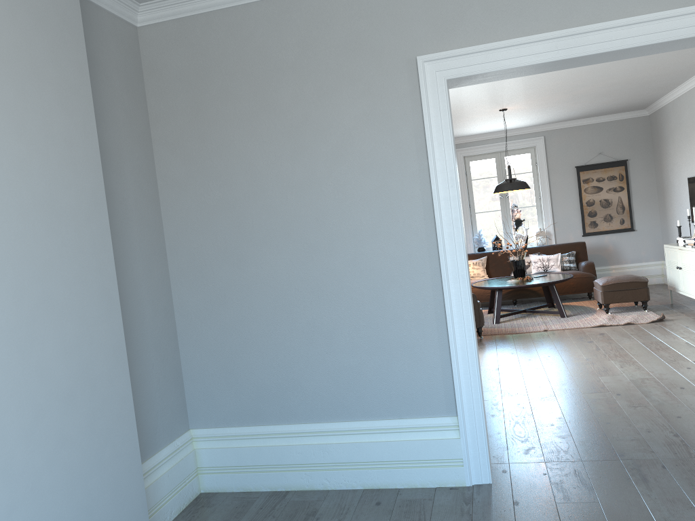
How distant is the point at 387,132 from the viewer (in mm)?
3108

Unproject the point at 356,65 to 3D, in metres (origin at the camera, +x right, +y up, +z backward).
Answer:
(0.05, 0.99, -3.12)

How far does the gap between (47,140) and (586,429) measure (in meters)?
3.31

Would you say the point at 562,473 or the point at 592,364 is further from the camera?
the point at 592,364

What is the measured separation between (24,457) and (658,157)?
31.3 feet

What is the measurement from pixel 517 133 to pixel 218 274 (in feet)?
25.1

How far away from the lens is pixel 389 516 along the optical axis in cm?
286

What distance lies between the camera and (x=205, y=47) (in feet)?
10.8

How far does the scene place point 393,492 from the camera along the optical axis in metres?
3.11

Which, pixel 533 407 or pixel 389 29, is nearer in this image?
pixel 389 29

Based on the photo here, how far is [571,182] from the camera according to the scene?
9717 mm

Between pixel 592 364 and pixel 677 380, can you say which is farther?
pixel 592 364

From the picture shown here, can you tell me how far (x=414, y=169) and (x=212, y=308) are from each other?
1.36 meters

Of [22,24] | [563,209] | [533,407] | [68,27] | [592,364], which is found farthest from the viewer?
[563,209]

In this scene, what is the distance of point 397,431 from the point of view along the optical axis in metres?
3.17

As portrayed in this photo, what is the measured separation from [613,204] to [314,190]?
775 centimetres

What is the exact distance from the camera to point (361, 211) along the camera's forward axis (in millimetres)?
3162

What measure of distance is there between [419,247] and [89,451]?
1.77 metres

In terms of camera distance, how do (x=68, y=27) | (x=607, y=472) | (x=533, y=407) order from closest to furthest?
(x=68, y=27), (x=607, y=472), (x=533, y=407)

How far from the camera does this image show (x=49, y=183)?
2143 millimetres

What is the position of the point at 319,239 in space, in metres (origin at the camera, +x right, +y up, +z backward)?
(-0.15, 0.09, -3.22)

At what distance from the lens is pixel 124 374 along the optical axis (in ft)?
8.04

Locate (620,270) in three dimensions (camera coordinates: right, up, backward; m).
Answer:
(4.36, -0.22, -9.62)
